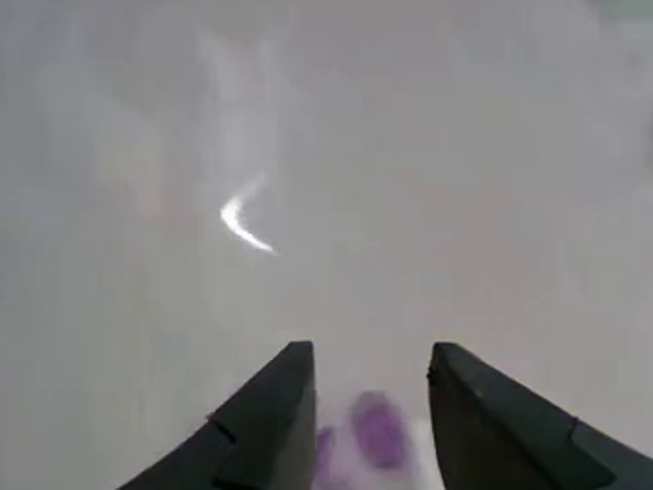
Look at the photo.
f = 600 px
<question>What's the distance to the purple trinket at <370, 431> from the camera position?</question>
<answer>Roughly 18.3 cm.</answer>
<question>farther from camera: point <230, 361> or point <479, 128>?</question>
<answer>Point <479, 128> is further away.</answer>
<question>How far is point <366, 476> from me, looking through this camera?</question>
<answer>Roughly 17.6 cm from the viewpoint.</answer>
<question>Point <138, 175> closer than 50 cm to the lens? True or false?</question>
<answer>true</answer>
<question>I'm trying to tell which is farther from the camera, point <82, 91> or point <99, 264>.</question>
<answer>The more distant is point <82, 91>.</answer>
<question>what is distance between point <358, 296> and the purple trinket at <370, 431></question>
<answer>About 4.8 cm apart.</answer>
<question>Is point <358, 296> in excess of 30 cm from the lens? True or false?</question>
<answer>false</answer>
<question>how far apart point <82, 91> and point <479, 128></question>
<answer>Approximately 18.0 cm.</answer>
